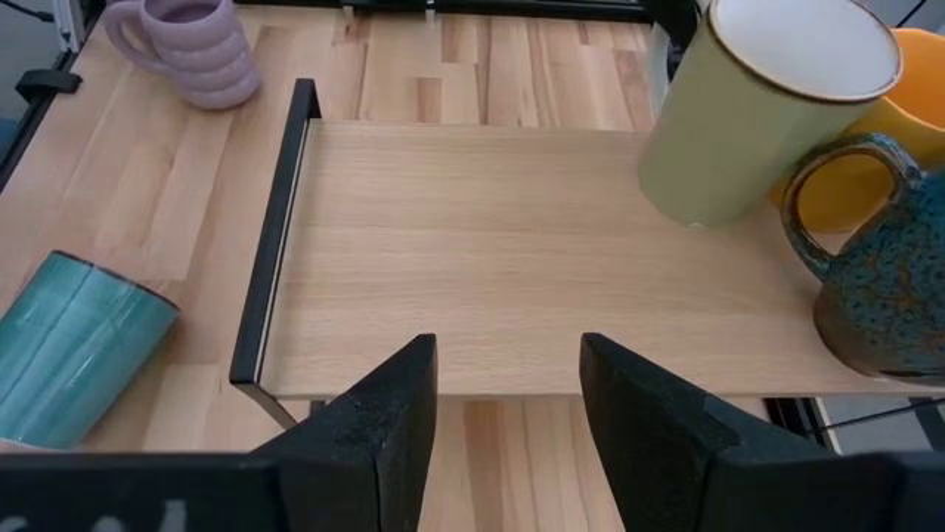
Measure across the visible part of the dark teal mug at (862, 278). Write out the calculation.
Physical size: about 13.3 cm
Edge pixels: (862, 133), (862, 373)
Size in pixels = 373 - 133 = 240 px
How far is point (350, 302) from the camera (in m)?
0.274
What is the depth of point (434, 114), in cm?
55.9
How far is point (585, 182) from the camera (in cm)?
33.5
